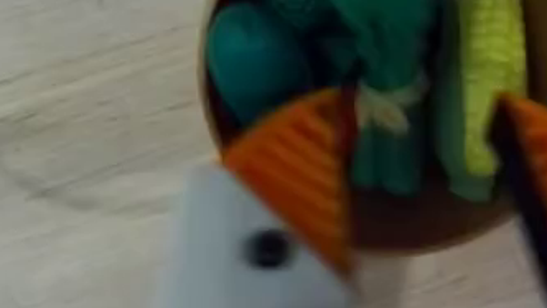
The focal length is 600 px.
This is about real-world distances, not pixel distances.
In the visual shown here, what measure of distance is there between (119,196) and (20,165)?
0.169 feet

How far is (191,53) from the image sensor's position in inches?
11.49

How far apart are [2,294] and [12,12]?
0.146 meters

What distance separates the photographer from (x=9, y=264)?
311 mm

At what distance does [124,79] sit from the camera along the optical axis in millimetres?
293

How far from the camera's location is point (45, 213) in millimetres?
306

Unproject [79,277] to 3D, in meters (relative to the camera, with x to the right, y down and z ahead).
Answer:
(-0.101, 0.064, 0.315)

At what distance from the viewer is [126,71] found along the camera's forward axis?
292 mm

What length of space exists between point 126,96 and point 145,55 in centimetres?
2.3

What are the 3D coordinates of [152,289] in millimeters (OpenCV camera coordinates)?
(-64, 71, 319)

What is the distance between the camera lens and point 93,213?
30.8cm

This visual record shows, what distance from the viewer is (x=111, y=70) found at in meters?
0.291

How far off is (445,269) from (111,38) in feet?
0.693

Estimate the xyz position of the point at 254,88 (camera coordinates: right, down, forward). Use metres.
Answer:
(-0.006, -0.021, 0.193)

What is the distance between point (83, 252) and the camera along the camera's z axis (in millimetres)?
312

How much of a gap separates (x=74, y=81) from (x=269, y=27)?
142 mm

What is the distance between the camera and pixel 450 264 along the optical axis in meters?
0.327
